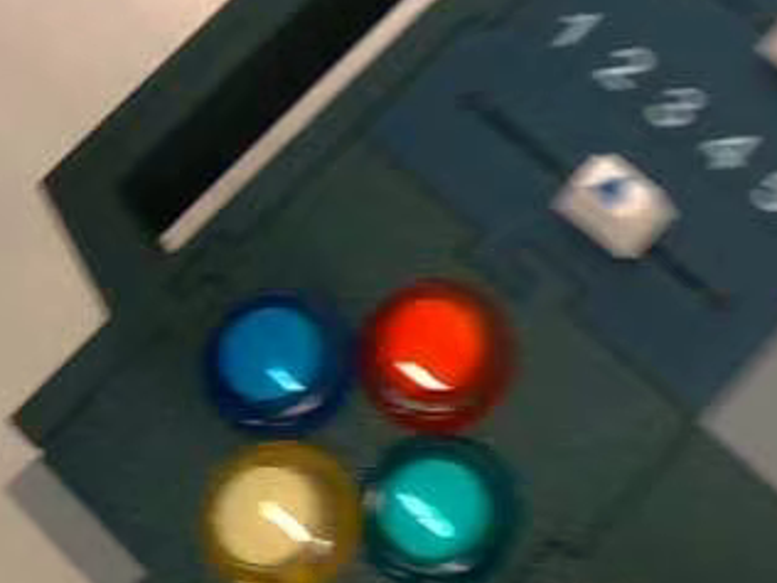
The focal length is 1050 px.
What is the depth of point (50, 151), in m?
0.332
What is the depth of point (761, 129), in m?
0.227
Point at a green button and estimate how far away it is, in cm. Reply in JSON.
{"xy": [443, 510], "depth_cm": 20.7}
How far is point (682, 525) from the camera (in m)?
0.211
